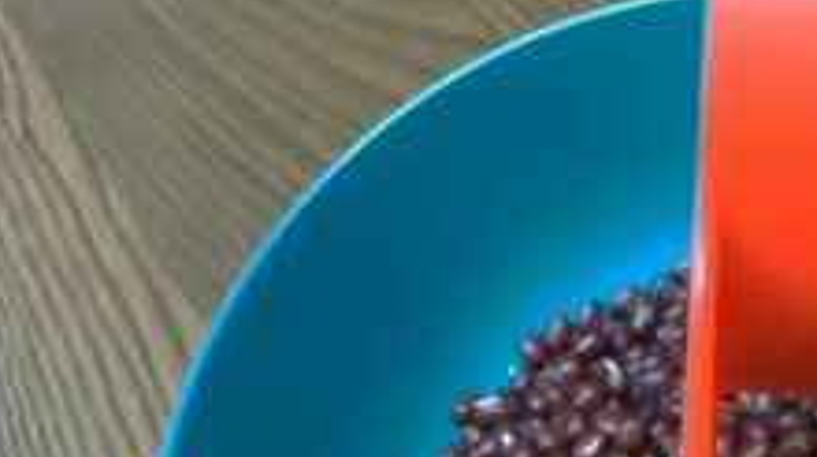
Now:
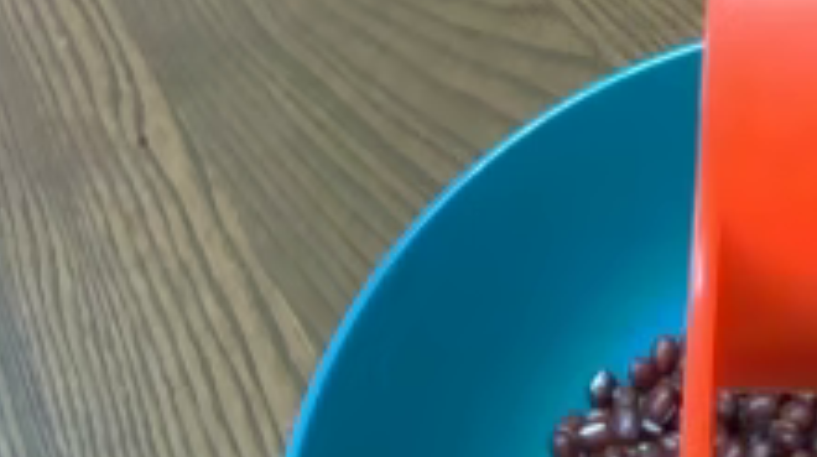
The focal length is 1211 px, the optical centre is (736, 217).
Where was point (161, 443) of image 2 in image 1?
[56, 444]
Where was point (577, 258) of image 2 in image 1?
[464, 236]
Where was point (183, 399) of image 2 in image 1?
[78, 398]
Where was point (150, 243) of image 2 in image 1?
[40, 241]
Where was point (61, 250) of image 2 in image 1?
out of view
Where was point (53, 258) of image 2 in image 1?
out of view
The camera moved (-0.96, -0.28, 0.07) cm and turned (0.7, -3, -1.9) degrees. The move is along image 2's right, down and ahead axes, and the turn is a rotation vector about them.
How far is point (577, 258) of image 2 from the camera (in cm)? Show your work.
Match in image 1: (464, 236)
Lens distortion: small
Without the rotation = (464, 236) rotated by (-0.7, 3, 1.9) degrees = (529, 243)
Parallax in x = 529 − 577 = -48 px
Pixels from centre = 529 − 736 = -207 px
Depth = (focal length × move right − pixels from centre × move ahead) ÷ parallax = (1211 × (-0.96) − (-207) × 0.07) ÷ (-48) = (-1162.56 − (-14.49)) ÷ (-48) = -1148.07 ÷ (-48) = 23.9 cm
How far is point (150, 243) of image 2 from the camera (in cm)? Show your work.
Match in image 1: (40, 241)
Lens distortion: small
Without the rotation = (40, 241) rotated by (-0.7, 3, 1.9) degrees = (121, 234)
Parallax in x = 121 − 150 = -29 px
Pixels from centre = 121 − 736 = -615 px
Depth = (focal length × move right − pixels from centre × move ahead) ÷ parallax = (1211 × (-0.96) − (-615) × 0.07) ÷ (-29) = (-1162.56 − (-43.05)) ÷ (-29) = -1119.51 ÷ (-29) = 38.6 cm
